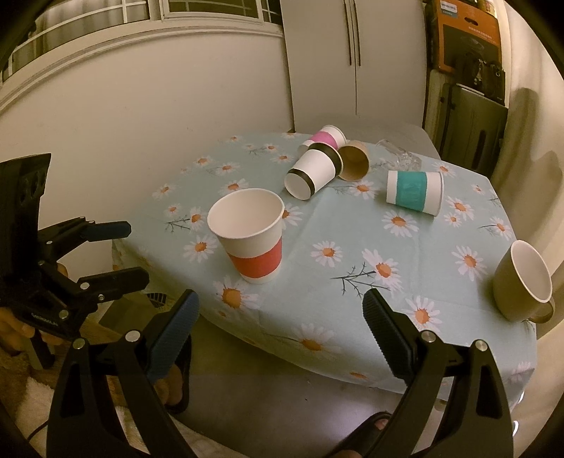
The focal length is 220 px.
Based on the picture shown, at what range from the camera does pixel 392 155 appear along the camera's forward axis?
328 mm

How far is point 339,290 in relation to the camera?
22.8 cm

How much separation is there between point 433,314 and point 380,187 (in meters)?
0.24

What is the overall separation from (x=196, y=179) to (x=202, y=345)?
0.49m

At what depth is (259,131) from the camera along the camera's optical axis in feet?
4.14

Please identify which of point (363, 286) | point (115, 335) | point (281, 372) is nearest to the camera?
point (363, 286)

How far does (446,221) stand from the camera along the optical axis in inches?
10.91

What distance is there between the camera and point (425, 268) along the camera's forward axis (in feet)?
0.74

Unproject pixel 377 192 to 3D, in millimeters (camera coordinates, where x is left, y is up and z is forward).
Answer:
(-172, 74, 347)

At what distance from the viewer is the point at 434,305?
0.19 metres

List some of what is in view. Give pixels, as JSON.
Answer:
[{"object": "clear glass", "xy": [400, 159]}, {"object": "orange-red band", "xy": [256, 262]}]

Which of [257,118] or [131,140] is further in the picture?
[257,118]

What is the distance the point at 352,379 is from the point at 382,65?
159.4 centimetres

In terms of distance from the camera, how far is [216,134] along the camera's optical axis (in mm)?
941

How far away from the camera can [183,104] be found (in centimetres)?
70.5

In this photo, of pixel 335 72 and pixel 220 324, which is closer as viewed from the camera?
pixel 220 324

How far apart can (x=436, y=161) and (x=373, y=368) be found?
1.628 feet

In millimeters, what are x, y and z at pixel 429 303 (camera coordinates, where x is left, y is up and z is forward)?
(-170, -79, 193)
